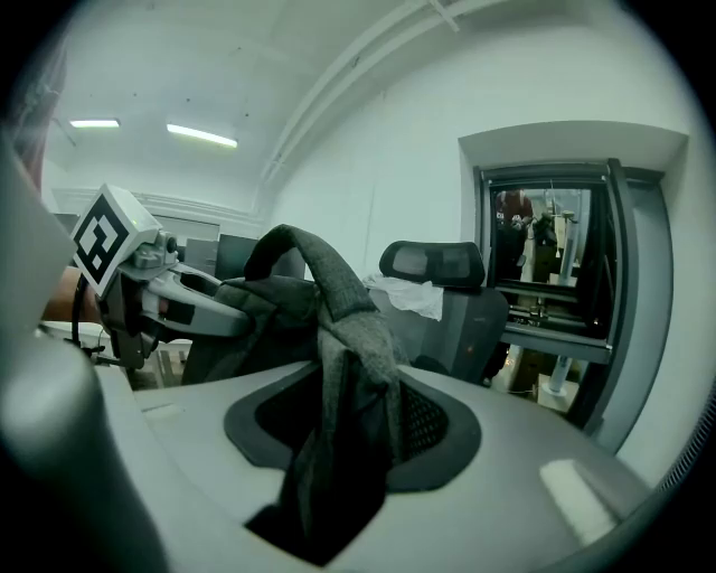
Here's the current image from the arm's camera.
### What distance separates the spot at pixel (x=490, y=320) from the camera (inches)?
18.1 in.

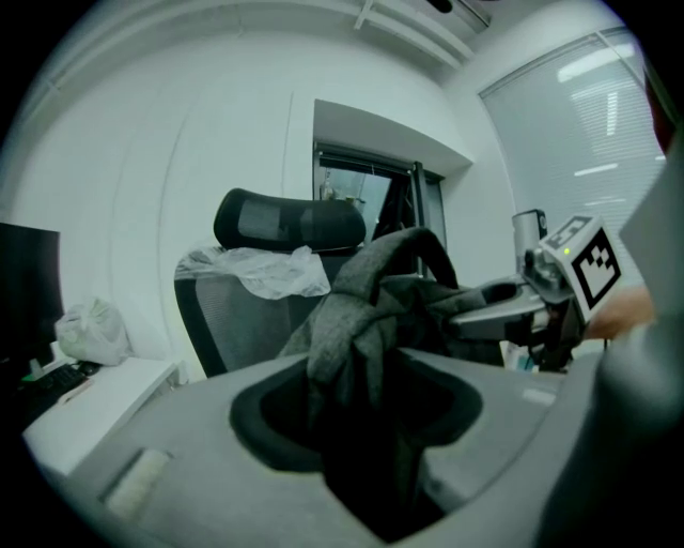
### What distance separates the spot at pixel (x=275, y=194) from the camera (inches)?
21.1 in.

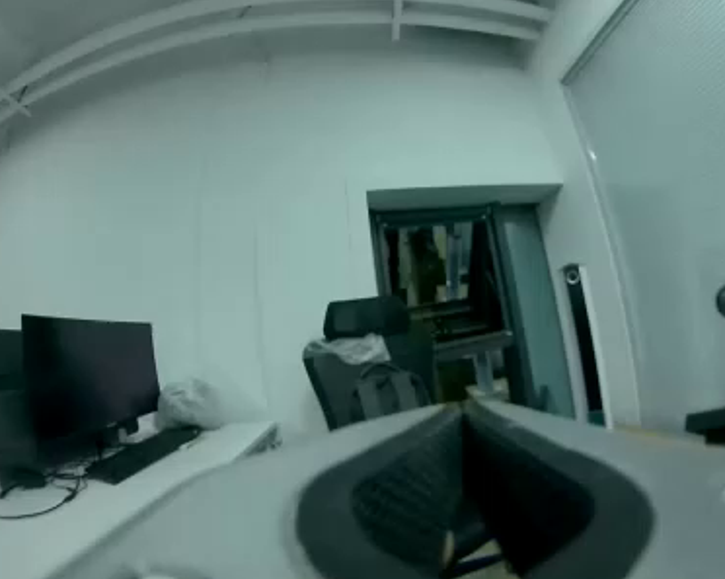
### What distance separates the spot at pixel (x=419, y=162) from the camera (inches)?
64.7 in.

